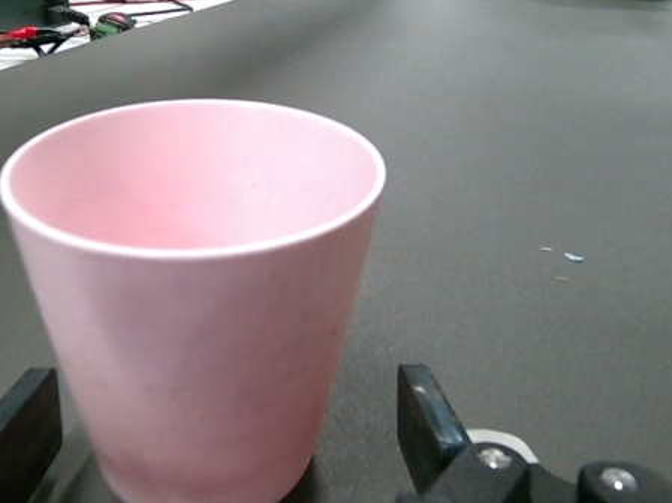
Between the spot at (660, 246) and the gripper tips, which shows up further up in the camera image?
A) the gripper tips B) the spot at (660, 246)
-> B
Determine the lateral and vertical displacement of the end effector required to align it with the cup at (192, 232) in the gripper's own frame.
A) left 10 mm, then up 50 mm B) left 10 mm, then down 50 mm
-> A
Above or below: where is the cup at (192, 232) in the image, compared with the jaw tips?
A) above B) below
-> A
